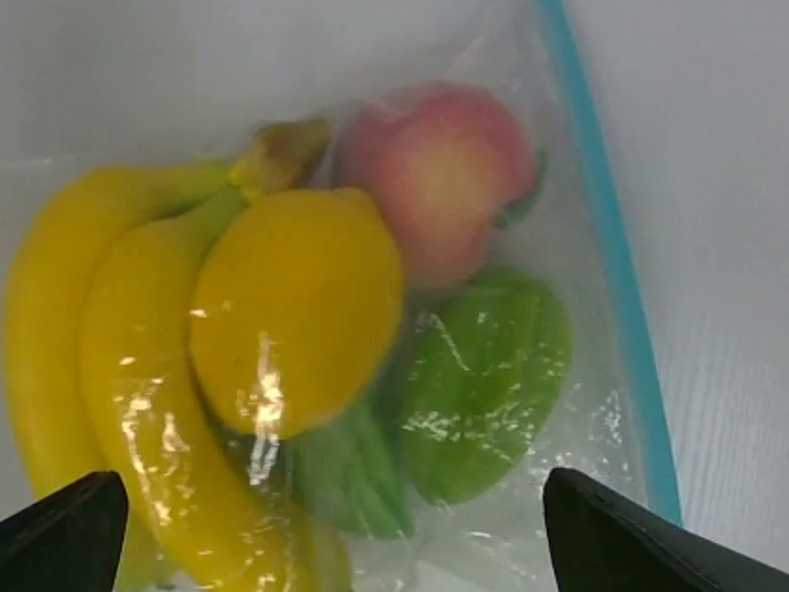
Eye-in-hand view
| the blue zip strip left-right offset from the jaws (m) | right 0.102 |
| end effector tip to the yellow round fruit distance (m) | 0.094 |
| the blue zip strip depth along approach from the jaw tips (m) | 0.200 |
